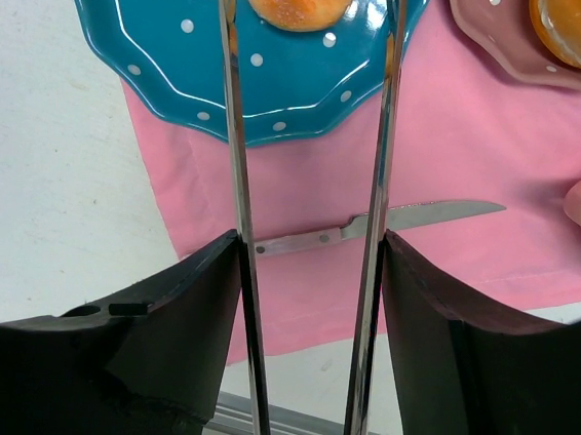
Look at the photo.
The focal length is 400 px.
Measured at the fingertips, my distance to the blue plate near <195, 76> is 0.150 meters.
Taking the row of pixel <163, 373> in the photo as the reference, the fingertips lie above it.
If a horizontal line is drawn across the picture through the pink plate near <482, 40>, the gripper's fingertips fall below it.
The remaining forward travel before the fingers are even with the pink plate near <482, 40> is 0.134 meters.
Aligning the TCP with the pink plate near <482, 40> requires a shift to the right.
